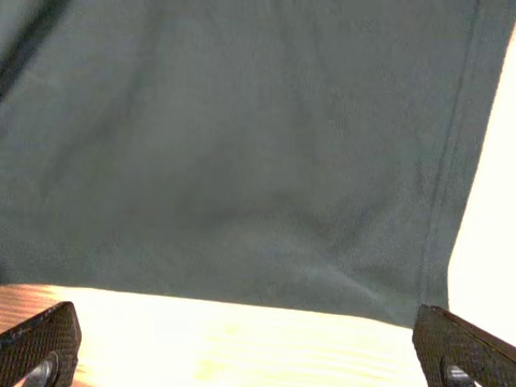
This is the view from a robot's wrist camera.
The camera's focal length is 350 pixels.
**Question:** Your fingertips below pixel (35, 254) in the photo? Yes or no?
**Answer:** yes

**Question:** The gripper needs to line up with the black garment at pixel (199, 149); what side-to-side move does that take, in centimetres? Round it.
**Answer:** 4 left

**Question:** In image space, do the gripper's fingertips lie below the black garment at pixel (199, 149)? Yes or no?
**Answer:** yes

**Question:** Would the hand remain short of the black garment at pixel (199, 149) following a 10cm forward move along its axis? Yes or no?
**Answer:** yes

